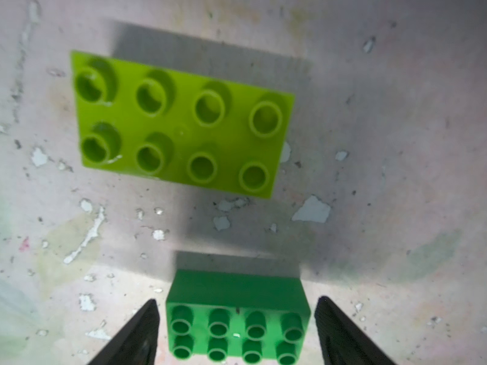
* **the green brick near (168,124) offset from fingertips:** left by 20 millimeters; up by 76 millimeters; forward by 1 millimeter
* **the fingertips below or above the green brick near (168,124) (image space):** below
